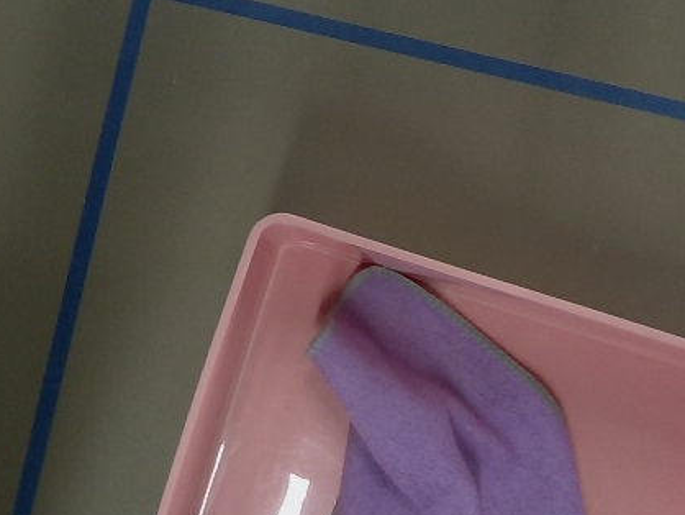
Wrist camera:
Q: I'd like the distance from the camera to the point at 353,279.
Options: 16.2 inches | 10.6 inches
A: 16.2 inches
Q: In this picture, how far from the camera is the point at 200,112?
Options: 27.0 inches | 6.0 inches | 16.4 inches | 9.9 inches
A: 16.4 inches
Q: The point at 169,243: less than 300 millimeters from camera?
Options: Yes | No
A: No
